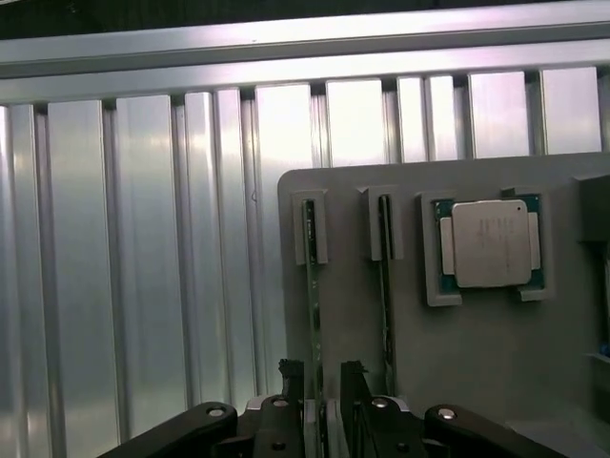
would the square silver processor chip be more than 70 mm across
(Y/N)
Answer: N
